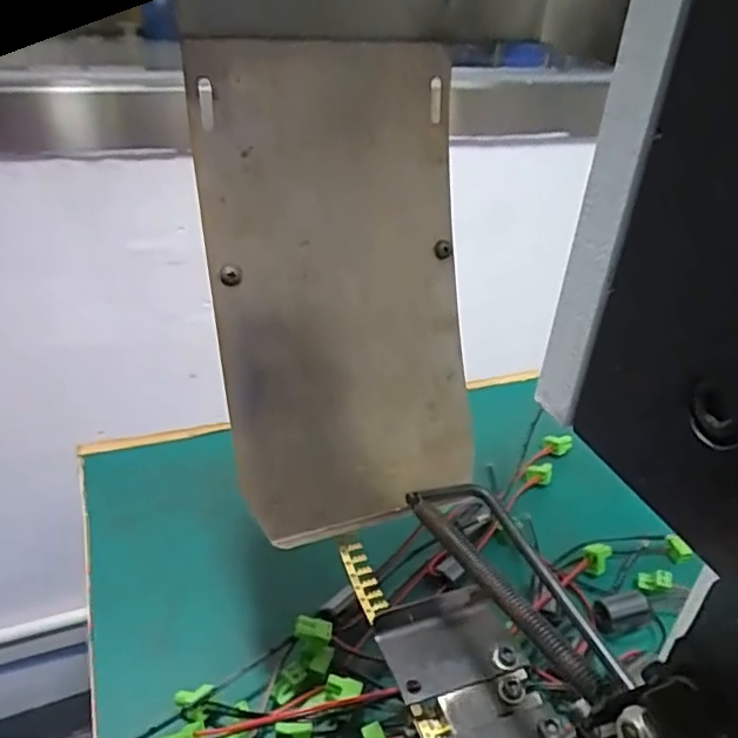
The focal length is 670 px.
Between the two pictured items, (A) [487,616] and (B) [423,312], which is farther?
(B) [423,312]

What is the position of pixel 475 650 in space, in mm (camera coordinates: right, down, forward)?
(40, 106, 254)

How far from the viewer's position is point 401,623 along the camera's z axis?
261 mm

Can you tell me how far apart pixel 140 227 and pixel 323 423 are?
48.3 centimetres

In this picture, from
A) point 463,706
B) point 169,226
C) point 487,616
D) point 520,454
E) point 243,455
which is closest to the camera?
point 463,706

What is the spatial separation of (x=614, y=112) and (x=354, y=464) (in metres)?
0.229

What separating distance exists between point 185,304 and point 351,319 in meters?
0.495

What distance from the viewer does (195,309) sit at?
77.6 cm

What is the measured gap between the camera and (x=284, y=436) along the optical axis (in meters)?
0.309

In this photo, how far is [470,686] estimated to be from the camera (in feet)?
0.790

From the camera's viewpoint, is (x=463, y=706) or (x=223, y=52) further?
(x=223, y=52)

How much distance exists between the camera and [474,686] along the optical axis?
0.791 feet

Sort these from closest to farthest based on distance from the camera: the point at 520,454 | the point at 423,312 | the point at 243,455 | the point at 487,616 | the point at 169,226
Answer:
the point at 487,616, the point at 243,455, the point at 423,312, the point at 520,454, the point at 169,226

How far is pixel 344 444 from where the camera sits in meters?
0.321

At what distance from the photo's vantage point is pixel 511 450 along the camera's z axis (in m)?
0.511

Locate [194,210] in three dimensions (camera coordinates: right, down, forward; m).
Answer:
(-0.179, -0.162, 0.688)

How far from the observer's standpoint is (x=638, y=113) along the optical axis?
107 millimetres

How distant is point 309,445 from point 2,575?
2.604 ft

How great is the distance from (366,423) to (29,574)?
0.783 m

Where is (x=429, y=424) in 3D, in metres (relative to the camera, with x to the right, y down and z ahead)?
(0.030, 0.028, 0.335)

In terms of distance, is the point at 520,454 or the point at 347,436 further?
the point at 520,454

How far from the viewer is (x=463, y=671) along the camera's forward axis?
246 mm
